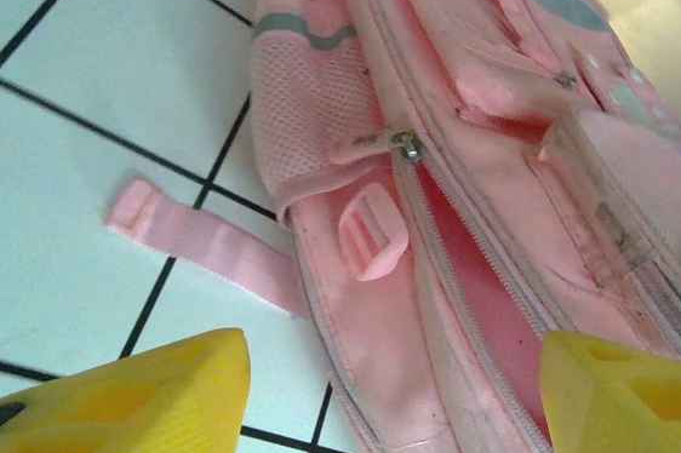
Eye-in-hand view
[request] how far is the bag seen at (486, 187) away from the gripper tips
[reply] Around 10.2 cm.
[request] Determine the left-right offset of the pink fabric seen at (198, 236) from the fingertips.
[reply] 9.3 cm to the left.
[request] How far is the pink fabric seen at (198, 236) from me, looking through this camera?
[reply] Around 23.1 cm.
